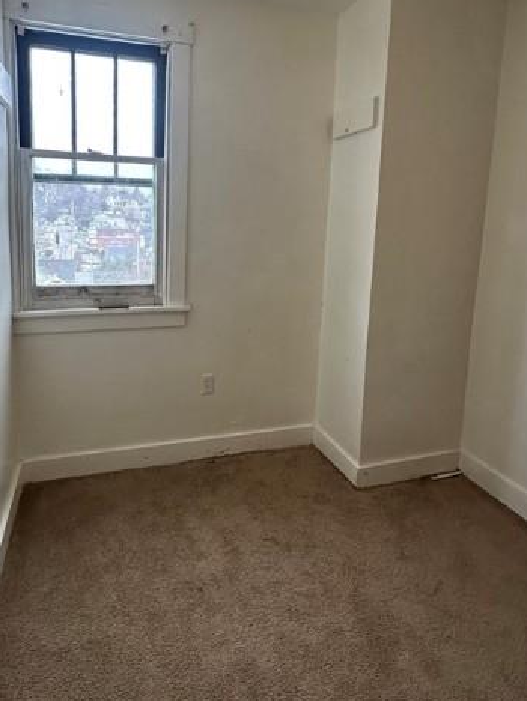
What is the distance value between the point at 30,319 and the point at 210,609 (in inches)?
57.1

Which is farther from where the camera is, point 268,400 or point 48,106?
point 268,400

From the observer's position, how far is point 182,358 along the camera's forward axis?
2594mm

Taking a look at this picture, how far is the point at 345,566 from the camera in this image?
2.06 meters

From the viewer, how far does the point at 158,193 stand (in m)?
2.33

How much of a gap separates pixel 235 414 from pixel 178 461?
400mm

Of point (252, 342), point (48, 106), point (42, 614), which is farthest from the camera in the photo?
point (252, 342)

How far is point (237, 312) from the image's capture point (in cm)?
264

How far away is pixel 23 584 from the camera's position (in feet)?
6.06

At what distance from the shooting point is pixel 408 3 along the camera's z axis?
197 cm

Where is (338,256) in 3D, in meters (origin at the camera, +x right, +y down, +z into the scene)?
(0.40, -0.53, 2.58)

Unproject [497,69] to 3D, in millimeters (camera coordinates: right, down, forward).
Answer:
(1146, -1384, 2207)

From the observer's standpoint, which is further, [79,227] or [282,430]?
[282,430]

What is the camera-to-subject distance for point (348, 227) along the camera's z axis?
2.46 meters

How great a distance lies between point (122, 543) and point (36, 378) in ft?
2.89

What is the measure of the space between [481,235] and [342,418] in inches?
47.4

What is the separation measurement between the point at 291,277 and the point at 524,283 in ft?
3.76

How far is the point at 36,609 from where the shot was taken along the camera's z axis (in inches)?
68.8

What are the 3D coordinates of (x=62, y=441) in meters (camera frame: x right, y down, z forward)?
(-1.03, 0.44, 2.47)

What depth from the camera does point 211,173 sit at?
92.3 inches

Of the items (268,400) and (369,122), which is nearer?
(369,122)

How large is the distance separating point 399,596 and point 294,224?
5.74ft

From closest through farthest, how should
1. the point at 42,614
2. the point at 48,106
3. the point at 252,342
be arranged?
the point at 42,614
the point at 48,106
the point at 252,342
